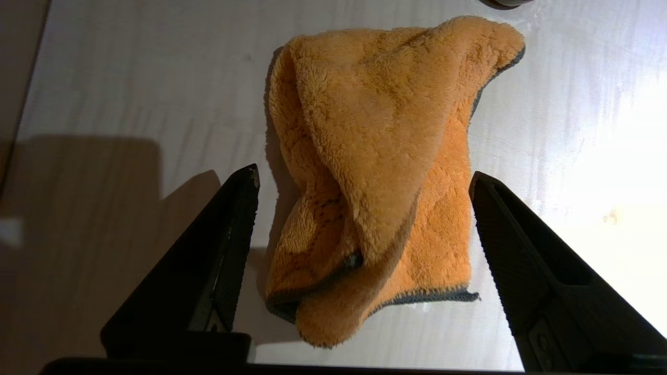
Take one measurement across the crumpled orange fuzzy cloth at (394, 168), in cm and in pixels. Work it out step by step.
Actual size ≈ 14.5 cm
Endpoints: (394, 304), (396, 28)
Apparent size = √((396 - 394)² + (304 - 28)²) = 276 px
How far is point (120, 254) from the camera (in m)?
0.16
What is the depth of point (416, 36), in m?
0.16
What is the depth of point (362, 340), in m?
0.19
